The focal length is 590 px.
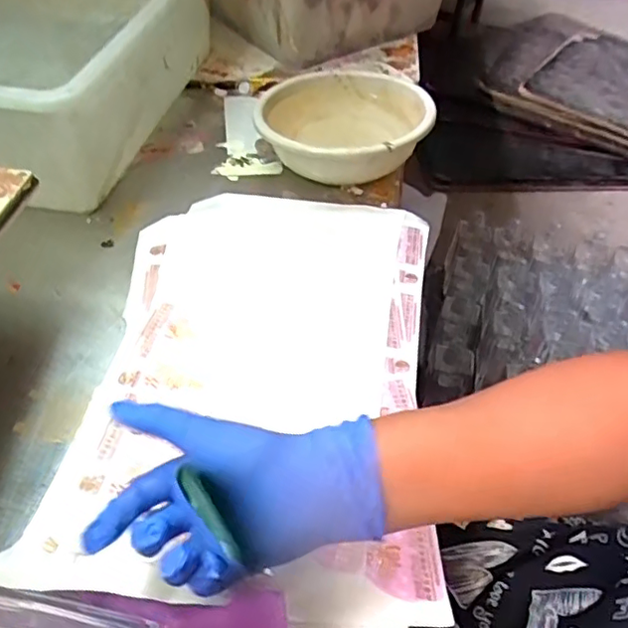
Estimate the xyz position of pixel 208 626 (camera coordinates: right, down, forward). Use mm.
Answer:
(-53, 157, 296)

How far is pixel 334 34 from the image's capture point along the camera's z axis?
2.600 feet

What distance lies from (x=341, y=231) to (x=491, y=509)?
1.139 feet

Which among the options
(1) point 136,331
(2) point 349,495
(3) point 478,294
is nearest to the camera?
(2) point 349,495

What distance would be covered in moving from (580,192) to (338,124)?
4.062 feet

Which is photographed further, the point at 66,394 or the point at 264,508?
the point at 66,394

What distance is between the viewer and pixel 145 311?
522 millimetres

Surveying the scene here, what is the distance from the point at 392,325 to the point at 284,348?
0.097 metres

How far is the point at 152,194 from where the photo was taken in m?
0.629

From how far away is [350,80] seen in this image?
2.352 feet

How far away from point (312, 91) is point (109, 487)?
491 millimetres

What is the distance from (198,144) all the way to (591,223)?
1262 millimetres

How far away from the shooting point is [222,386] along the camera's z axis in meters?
0.466

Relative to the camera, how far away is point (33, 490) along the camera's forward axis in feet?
1.385

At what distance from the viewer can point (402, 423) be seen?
0.317 m

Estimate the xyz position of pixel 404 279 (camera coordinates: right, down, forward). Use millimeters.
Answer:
(84, -32, 549)

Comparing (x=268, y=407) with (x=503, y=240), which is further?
(x=503, y=240)

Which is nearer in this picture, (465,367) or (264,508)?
(264,508)

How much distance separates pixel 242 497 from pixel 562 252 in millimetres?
995

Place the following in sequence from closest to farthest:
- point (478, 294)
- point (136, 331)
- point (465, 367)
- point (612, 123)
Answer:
point (136, 331), point (465, 367), point (478, 294), point (612, 123)

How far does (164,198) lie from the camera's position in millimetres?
625

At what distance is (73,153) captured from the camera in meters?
0.549

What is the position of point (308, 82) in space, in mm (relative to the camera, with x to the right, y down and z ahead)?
(-6, -269, 688)
